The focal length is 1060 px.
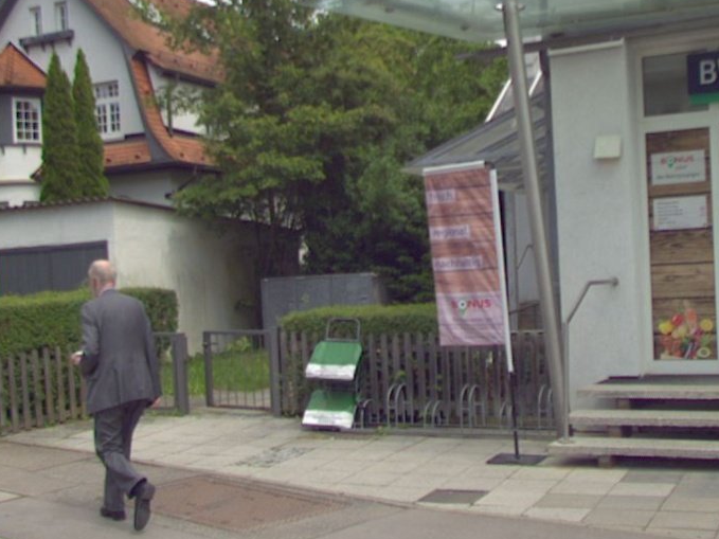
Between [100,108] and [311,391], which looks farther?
[100,108]

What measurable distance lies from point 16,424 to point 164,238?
706 cm

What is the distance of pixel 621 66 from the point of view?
9.23m

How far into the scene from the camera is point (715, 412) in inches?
312

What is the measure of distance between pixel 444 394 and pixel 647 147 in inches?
115

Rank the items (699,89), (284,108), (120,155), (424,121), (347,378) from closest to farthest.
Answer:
(699,89) → (347,378) → (284,108) → (424,121) → (120,155)

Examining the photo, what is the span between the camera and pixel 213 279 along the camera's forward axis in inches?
744

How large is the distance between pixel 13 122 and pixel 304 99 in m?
12.5

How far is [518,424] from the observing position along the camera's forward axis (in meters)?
9.98

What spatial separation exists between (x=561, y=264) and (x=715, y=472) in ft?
8.35

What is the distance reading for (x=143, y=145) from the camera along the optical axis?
87.7 feet

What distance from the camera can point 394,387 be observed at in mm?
10329

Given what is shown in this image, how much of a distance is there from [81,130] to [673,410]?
62.0ft

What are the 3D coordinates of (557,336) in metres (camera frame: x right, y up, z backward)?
(1.62, -0.53, -8.61)

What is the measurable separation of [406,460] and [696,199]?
3.49 m

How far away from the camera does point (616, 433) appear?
8103 mm

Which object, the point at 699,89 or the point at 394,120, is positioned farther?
the point at 394,120

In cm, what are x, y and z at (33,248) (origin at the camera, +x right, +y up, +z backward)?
(-532, 34, -1724)

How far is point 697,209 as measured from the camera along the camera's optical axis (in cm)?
937

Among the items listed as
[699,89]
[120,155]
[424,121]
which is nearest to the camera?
[699,89]

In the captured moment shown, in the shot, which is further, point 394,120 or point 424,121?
point 424,121

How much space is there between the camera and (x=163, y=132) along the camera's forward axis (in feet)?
87.1

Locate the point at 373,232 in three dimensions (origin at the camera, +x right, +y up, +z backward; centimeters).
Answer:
(24, 61, -1811)
